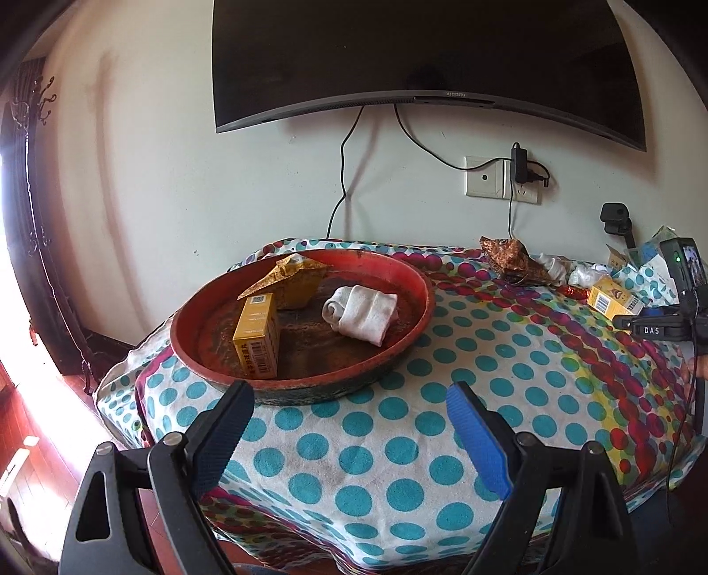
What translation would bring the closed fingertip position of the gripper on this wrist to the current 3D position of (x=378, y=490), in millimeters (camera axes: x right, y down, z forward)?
(19, 89, 20)

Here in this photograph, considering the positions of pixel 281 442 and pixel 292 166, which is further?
pixel 292 166

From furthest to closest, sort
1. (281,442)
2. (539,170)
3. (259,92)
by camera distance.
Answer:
(539,170), (259,92), (281,442)

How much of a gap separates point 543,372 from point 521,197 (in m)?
0.420

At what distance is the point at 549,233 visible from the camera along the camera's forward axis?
1.595 feet

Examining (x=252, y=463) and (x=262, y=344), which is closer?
(x=252, y=463)

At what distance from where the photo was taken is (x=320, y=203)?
59.0 centimetres

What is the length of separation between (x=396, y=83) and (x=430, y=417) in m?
0.491

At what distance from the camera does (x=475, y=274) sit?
1.402ft

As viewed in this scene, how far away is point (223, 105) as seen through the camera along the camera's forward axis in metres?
0.411

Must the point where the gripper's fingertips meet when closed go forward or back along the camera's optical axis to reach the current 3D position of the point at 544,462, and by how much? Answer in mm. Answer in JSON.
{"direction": "back", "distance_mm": 76}

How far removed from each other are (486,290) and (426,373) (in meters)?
0.211

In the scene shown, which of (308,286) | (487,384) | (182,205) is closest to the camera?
(487,384)

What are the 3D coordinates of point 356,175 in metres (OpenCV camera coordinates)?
(0.015, -0.279, 0.541)

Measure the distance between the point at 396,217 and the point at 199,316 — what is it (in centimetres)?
43.8

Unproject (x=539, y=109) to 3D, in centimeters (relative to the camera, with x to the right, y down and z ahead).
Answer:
(33.6, -34.7, 29.6)

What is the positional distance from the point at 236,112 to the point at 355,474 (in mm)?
620

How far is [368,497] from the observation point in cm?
14.7

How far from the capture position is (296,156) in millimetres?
545

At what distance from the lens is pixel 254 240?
67.6 cm

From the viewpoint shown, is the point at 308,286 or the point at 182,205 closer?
the point at 308,286

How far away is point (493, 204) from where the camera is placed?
0.497m

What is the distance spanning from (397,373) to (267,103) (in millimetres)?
521

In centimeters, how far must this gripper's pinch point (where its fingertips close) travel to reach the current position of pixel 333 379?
7.1

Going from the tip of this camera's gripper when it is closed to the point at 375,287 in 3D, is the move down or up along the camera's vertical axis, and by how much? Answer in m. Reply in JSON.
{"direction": "up", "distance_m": 0.062}

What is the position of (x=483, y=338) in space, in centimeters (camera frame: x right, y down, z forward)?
(15.2, 3.7, 28.3)

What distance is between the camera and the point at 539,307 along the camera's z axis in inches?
12.84
